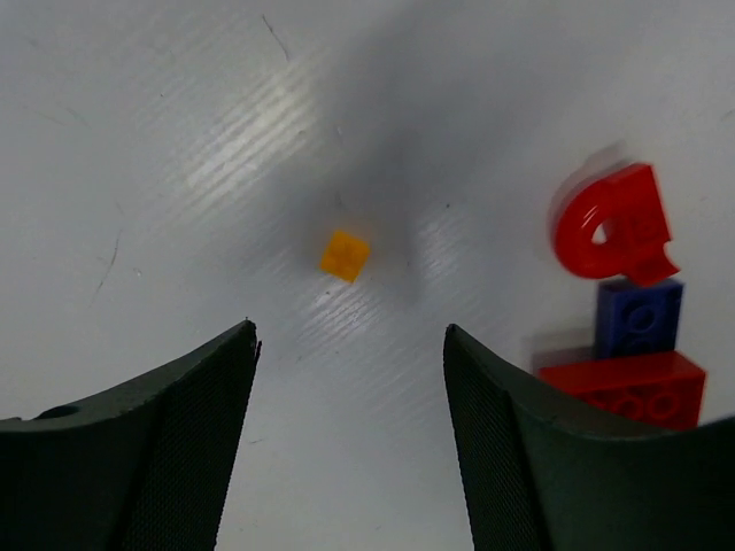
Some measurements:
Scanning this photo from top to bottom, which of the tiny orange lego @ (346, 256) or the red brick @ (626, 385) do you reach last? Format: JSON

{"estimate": "the red brick"}

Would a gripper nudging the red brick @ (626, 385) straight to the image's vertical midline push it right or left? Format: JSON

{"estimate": "left"}

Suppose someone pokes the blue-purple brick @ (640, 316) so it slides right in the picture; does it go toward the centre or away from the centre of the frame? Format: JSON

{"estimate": "away from the centre"}

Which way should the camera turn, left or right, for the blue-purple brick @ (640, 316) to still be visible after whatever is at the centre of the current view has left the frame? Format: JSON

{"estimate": "right"}

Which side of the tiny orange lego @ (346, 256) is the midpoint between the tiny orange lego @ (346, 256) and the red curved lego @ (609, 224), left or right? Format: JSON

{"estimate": "right"}

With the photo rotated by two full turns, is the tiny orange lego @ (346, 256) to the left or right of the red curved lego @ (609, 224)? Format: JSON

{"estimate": "left"}

